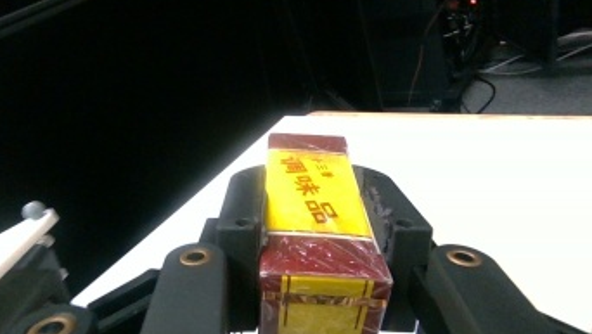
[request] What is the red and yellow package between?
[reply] The two black gripper fingers
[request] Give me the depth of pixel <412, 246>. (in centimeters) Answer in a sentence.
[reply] The distance from the camera to pixel <412, 246> is 7.6 cm.
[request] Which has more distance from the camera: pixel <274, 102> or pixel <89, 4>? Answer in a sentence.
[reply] Comparing pixel <274, 102> and pixel <89, 4>, the more distant object is pixel <274, 102>.
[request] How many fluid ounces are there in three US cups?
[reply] There are 24 US fluid ounces in three US cups.
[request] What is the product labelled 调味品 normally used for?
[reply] Seasoning food
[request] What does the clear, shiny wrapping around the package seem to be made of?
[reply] It seems to be made of thin plastic film.
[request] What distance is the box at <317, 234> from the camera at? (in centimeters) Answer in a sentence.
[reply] The camera sees the box at <317, 234> at a depth of 7.8 cm.
